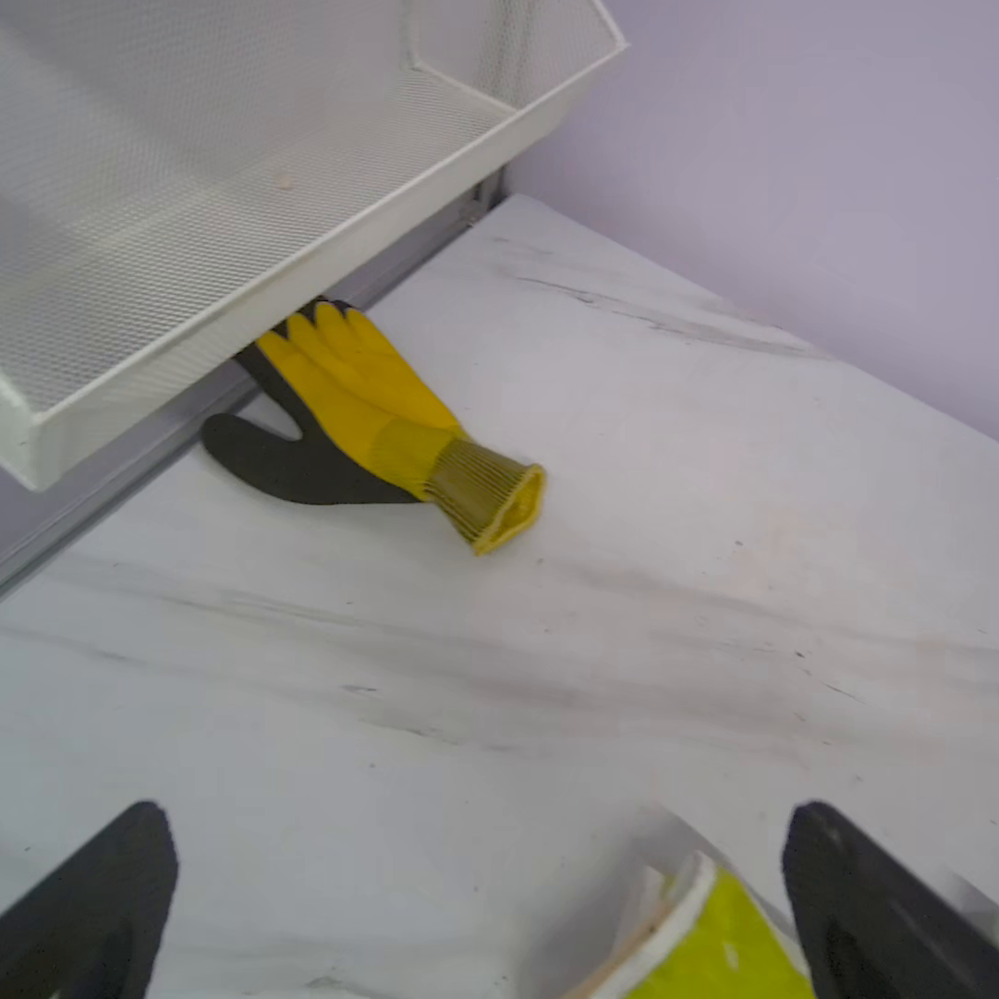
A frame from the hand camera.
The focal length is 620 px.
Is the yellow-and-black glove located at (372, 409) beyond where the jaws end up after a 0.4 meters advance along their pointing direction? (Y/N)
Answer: N
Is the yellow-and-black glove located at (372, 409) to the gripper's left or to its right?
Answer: left
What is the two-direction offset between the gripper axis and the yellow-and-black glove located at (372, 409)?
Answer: 0.073 meters to the left, 0.043 meters down
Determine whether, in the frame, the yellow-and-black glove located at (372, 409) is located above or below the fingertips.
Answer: above
